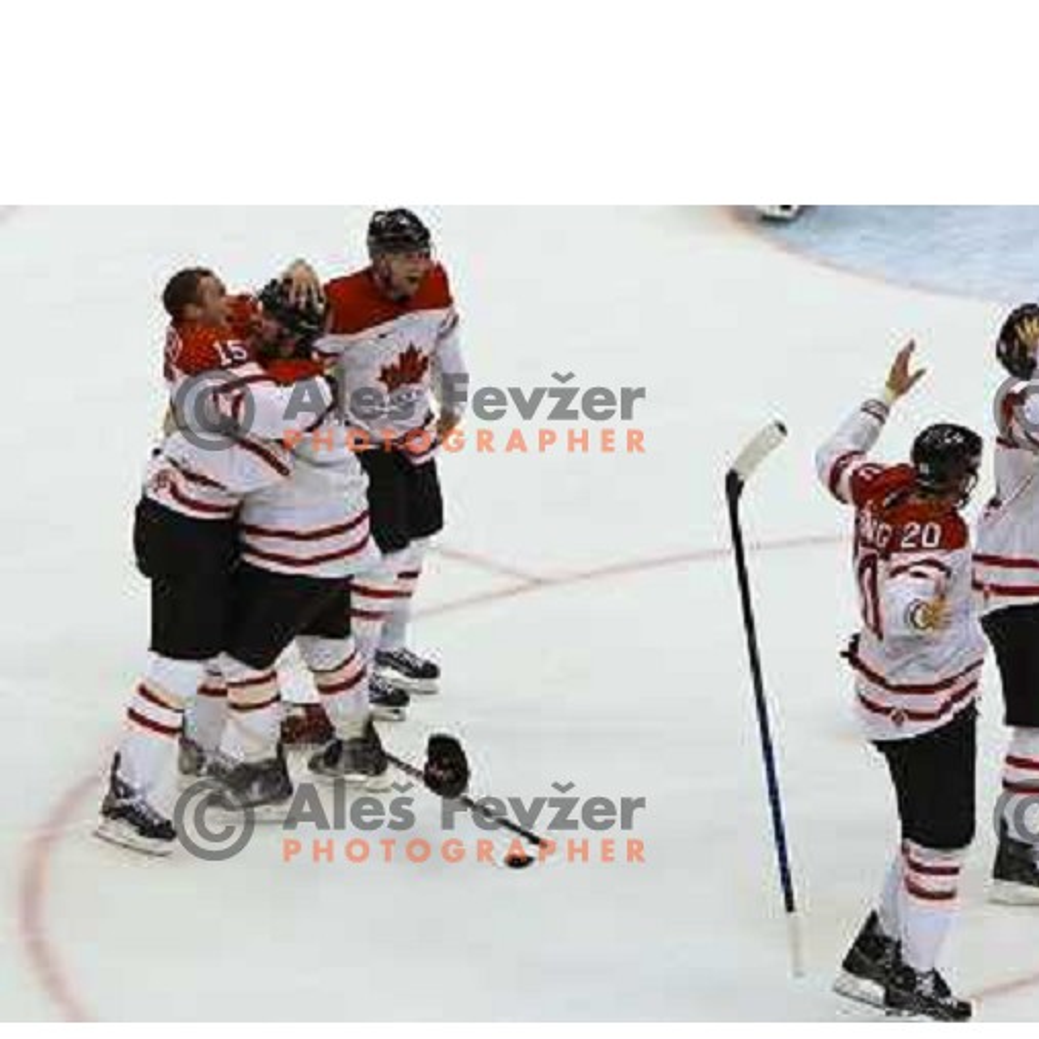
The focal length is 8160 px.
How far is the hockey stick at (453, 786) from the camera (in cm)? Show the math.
Endpoints: (389, 751), (539, 851)
Physical span ≈ 36.3 cm
Span in the image = sqrt((539 - 389)^2 + (851 - 751)^2) = 180 px
Depth = focal length * physical span / span in the image = 8160 * 36.3 / 180 = 1645.6 cm
